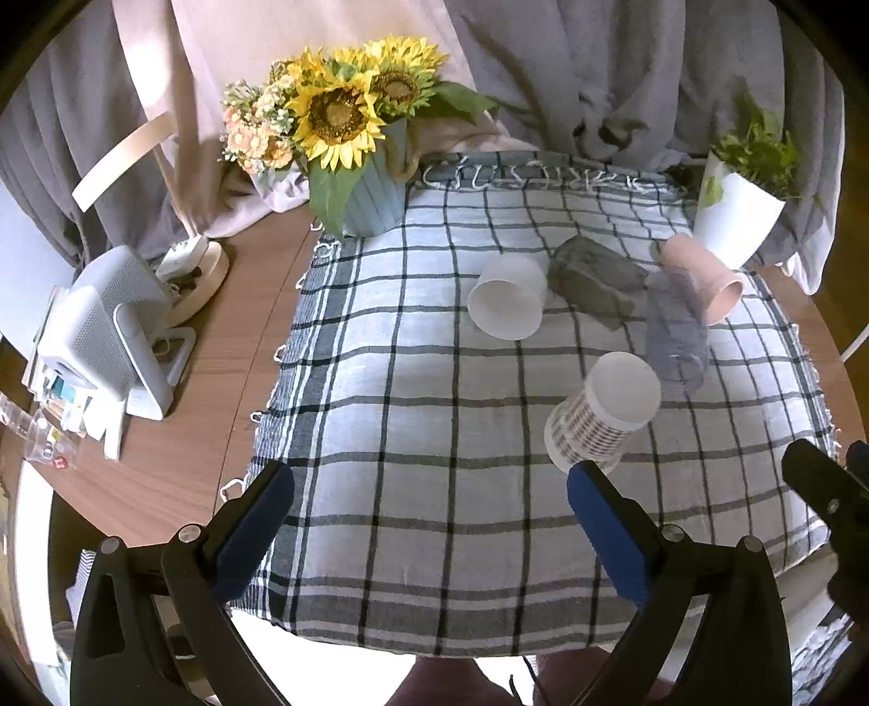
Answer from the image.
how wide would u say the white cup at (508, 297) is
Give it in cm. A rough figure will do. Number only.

7

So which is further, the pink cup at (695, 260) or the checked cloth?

pink cup

